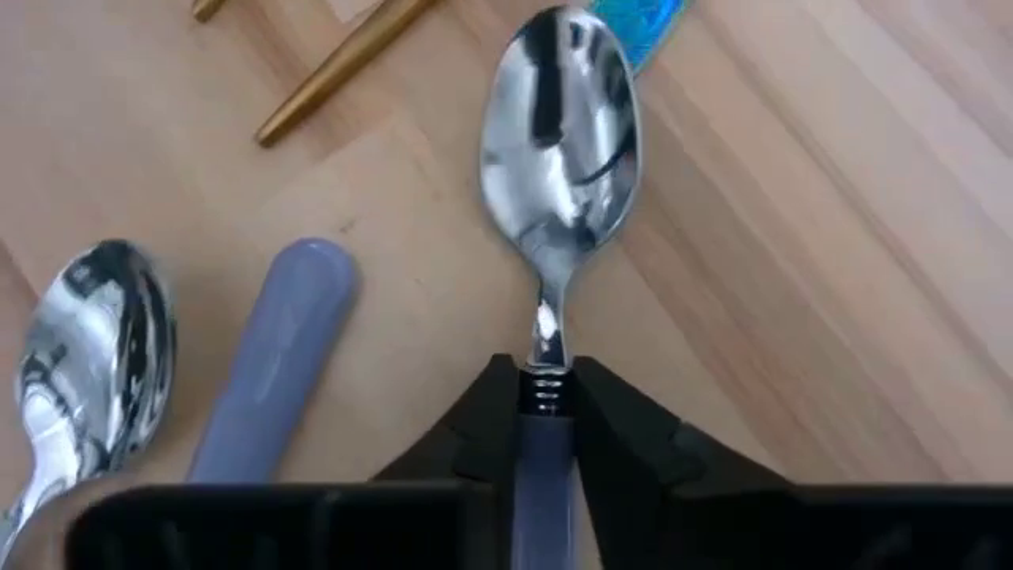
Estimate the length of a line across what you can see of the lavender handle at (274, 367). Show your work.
Actual size: about 1.7 cm
Endpoints: (237, 352), (316, 385)
Apparent size = sqrt((316 - 237)^2 + (385 - 352)^2) = 86 px
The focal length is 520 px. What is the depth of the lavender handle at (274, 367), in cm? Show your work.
Depth = focal length * actual size / apparent size = 520 * 1.7 / 86 = 10.3 cm
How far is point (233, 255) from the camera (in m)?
0.111
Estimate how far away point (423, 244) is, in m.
0.111
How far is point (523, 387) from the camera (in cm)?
10.1
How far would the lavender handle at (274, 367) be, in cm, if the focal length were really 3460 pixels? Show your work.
Depth = focal length * actual size / apparent size = 3460 * 1.7 / 86 = 68.4 cm
